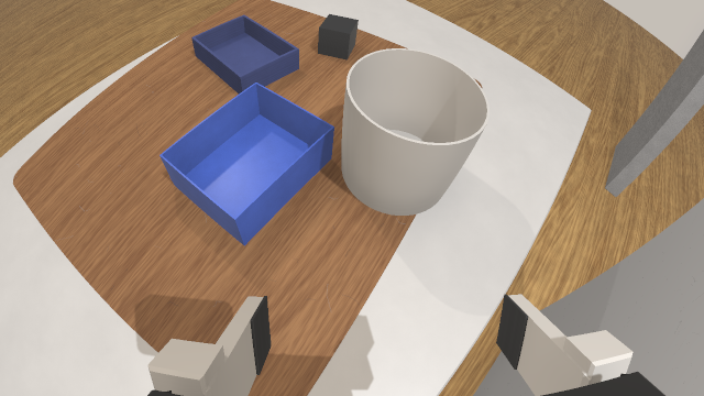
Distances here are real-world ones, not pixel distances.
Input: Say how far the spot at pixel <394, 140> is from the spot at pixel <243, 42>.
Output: roughly 32.3 cm
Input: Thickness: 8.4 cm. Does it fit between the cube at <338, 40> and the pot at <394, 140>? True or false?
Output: true
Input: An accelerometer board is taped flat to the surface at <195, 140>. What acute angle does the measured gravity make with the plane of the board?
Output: roughly 0 degrees
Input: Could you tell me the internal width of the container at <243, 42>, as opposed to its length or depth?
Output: roughly 7.7 cm
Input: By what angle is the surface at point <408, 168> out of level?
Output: roughly 89 degrees
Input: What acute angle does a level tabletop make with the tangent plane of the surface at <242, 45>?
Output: roughly 0 degrees
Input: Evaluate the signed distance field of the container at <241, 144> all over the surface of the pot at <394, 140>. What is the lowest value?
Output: roughly 0.7 cm
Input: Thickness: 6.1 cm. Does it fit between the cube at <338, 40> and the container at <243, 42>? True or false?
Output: false
